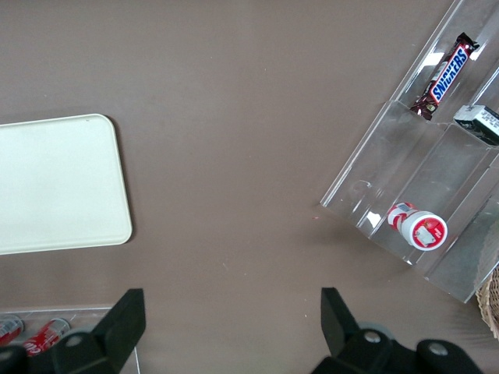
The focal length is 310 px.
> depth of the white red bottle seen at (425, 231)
The white red bottle seen at (425, 231) sits about 39.4cm away.
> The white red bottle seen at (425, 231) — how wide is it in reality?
My estimate is 4.5cm.
